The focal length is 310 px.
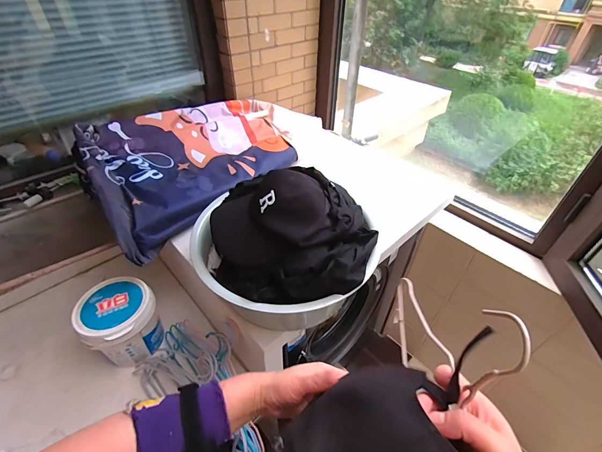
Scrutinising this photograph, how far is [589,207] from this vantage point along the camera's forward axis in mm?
820

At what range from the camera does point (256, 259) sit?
57.1cm

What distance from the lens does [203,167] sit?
91.7 cm

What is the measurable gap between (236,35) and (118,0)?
3.698 feet

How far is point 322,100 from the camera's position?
1.368m

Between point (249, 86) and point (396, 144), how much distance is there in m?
1.240

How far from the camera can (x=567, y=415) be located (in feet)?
3.781

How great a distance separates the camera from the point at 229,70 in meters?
1.055

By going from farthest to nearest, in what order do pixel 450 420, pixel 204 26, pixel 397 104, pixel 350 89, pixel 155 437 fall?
pixel 397 104 → pixel 350 89 → pixel 204 26 → pixel 155 437 → pixel 450 420

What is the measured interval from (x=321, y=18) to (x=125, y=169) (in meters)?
0.908

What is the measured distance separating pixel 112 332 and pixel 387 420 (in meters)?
0.693

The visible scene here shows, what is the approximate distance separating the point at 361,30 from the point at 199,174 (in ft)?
2.811

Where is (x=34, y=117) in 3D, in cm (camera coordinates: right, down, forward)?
(-92.2, -37.6, 105.8)

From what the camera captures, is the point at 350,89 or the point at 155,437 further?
the point at 350,89

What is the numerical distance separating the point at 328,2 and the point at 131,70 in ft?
2.943

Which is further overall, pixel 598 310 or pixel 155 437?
pixel 598 310

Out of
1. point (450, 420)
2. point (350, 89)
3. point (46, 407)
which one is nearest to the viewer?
point (450, 420)

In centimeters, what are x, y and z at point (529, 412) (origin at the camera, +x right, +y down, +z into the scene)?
(95.4, 77.7, 127.7)

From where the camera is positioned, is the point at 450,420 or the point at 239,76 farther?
the point at 239,76

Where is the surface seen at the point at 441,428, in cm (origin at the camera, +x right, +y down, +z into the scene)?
(11.8, 17.1, 25.8)

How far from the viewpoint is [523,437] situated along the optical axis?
1.296 meters

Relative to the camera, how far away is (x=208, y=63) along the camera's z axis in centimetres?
105.5

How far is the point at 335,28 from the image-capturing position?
1.156 m
